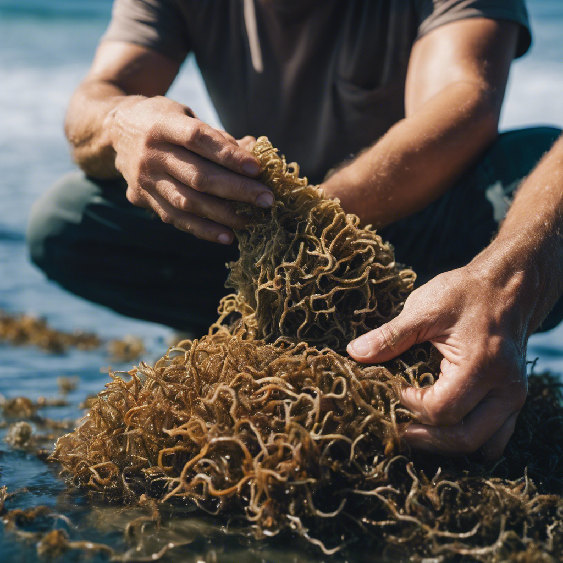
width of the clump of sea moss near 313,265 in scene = 12 centimeters
